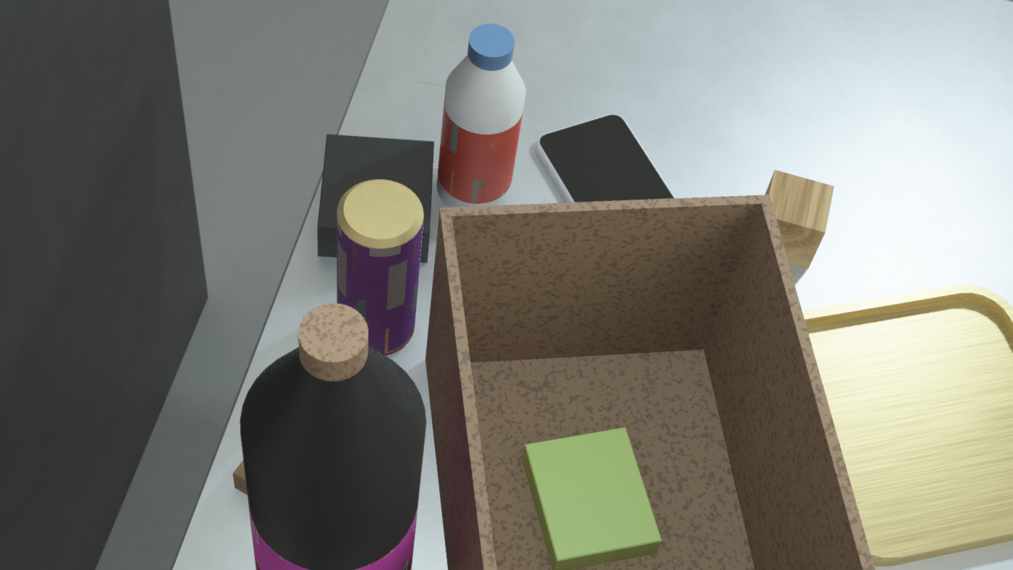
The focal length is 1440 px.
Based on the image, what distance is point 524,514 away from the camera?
920 mm

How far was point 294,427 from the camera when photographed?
0.646m

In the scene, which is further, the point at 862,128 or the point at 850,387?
the point at 862,128

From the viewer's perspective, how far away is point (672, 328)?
3.197 feet

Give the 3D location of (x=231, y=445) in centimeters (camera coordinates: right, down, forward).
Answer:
(-17.7, 10.4, 93.1)

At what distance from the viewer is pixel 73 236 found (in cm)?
137.0

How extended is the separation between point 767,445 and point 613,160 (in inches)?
11.53

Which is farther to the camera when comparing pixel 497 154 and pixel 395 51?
pixel 395 51

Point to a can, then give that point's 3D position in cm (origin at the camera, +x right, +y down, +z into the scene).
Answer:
(380, 260), at (-7.7, -1.5, 88.0)

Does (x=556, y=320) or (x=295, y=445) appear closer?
(x=295, y=445)

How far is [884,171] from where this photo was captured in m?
1.116

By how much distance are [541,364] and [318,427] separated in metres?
0.360

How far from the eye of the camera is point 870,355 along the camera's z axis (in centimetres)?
101.4

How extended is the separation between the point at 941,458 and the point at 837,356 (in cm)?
9.8

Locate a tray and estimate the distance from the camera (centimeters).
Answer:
(922, 416), 99.0 centimeters

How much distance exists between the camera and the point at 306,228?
1.033 metres

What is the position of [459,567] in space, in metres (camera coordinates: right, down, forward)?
(-0.027, 0.162, 0.827)

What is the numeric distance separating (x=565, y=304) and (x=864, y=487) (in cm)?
23.4

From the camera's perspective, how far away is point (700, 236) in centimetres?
88.7
